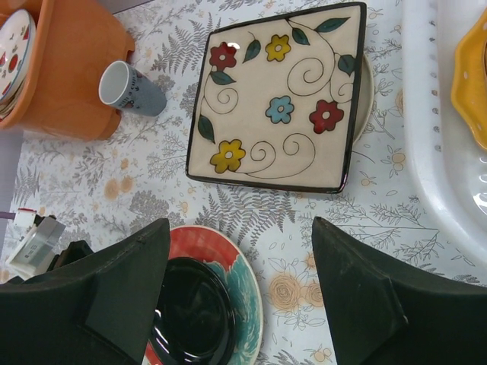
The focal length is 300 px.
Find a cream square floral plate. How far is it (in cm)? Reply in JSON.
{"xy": [275, 114], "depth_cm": 35.8}
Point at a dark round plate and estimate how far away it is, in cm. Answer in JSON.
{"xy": [193, 328], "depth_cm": 38.1}
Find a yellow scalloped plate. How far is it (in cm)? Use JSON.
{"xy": [469, 90], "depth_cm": 28.1}
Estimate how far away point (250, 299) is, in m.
0.360
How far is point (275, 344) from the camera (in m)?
0.359
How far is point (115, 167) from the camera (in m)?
0.550
